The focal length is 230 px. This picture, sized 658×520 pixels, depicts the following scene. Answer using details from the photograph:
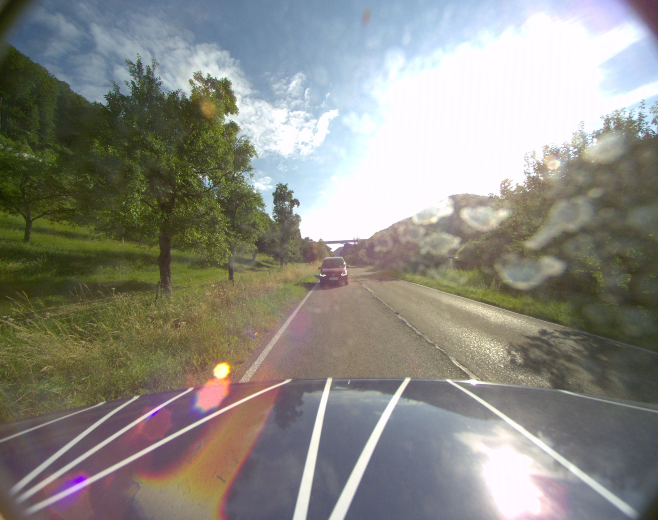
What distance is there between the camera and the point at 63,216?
46.5 feet

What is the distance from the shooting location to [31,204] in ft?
39.3

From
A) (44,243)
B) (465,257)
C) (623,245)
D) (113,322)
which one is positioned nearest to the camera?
(113,322)

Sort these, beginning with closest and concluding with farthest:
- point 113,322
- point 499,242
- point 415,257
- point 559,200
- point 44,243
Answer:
1. point 113,322
2. point 559,200
3. point 44,243
4. point 499,242
5. point 415,257

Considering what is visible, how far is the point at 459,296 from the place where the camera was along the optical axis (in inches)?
364

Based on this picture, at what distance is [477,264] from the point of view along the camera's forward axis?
102 feet

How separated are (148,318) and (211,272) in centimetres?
1176

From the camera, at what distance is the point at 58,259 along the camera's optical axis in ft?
35.6

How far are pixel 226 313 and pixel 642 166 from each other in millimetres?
10881

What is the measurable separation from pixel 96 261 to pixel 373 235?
190 ft

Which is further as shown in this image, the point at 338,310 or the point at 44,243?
the point at 44,243

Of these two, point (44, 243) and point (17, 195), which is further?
point (44, 243)

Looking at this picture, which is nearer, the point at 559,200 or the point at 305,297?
the point at 559,200

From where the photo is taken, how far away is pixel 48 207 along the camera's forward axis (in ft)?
44.0

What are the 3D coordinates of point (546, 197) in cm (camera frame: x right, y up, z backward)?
(764, 230, -815)

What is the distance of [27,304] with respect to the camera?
665 cm

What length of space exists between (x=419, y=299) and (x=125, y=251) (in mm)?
18496

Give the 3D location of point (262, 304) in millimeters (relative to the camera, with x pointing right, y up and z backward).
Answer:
(-2311, -1413, -7819)

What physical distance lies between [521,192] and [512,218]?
100 cm

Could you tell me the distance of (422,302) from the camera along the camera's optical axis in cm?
846

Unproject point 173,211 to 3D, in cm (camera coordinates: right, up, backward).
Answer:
(-494, 160, -729)

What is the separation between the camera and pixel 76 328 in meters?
4.94

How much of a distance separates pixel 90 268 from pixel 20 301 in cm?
449
